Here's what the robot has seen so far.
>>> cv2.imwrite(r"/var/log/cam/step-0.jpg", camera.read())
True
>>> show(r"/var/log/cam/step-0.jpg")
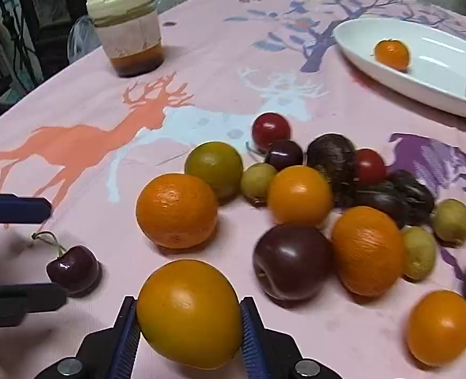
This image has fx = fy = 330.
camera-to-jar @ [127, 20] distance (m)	0.325
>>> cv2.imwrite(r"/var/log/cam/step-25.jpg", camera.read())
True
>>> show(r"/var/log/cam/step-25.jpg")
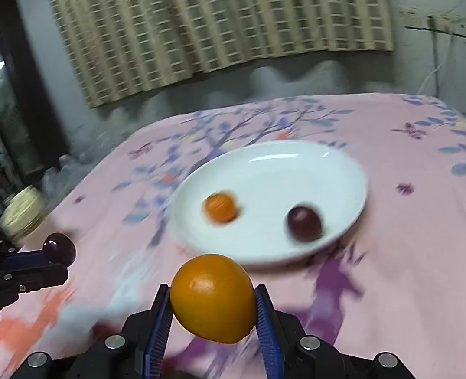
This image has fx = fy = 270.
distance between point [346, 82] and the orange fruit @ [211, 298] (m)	1.097
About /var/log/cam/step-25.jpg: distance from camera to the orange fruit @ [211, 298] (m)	0.093
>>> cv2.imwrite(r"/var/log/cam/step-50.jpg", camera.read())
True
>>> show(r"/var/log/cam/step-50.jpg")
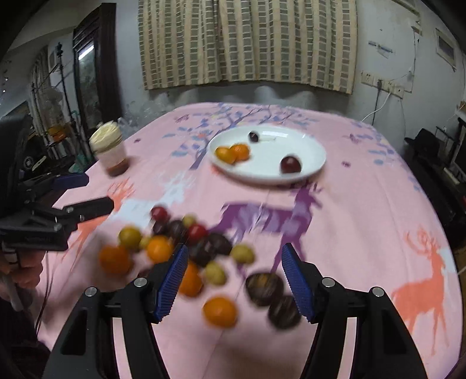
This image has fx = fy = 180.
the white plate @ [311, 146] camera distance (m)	0.395
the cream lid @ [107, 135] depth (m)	0.324
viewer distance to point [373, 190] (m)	0.287
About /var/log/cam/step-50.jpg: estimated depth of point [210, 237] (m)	0.216
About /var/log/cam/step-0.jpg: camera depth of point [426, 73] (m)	0.325
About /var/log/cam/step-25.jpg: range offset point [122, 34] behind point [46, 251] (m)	0.857
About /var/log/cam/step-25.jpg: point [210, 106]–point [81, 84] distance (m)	0.690
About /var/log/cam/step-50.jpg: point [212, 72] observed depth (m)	0.870
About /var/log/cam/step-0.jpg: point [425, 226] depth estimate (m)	0.183
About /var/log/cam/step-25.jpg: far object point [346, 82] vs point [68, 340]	point [346, 82]
